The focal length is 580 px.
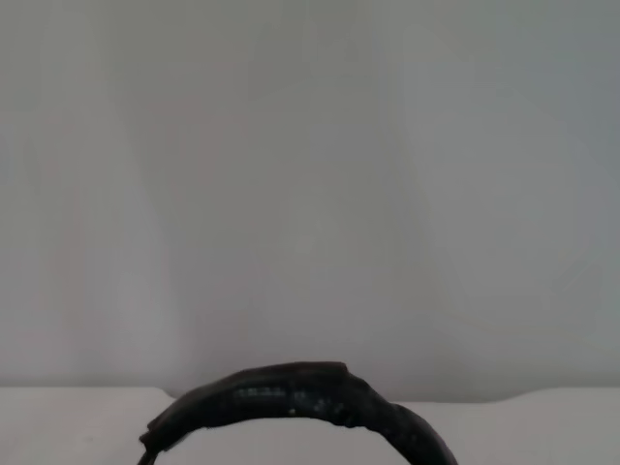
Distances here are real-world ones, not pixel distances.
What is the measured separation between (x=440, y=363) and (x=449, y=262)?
0.093 meters

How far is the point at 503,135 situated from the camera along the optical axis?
416 mm

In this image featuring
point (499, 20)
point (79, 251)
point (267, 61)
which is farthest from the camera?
point (79, 251)

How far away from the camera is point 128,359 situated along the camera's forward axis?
0.637m

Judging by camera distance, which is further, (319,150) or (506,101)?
(319,150)

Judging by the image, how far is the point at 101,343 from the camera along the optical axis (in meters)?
0.645

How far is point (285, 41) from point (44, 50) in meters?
0.244

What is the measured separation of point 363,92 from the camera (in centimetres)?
44.1

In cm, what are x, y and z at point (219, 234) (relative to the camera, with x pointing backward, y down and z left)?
(-53.5, 0.1, 8.9)

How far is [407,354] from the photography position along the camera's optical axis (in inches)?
19.87

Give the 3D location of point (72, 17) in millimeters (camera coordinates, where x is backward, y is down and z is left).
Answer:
(-520, -190, 214)

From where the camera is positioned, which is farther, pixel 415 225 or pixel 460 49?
pixel 415 225

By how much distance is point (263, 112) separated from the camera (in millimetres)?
478

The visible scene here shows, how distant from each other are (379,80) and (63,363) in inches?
19.49

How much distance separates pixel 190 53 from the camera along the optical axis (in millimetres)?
486

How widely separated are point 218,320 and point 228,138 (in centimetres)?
18.1

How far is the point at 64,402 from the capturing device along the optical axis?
647mm
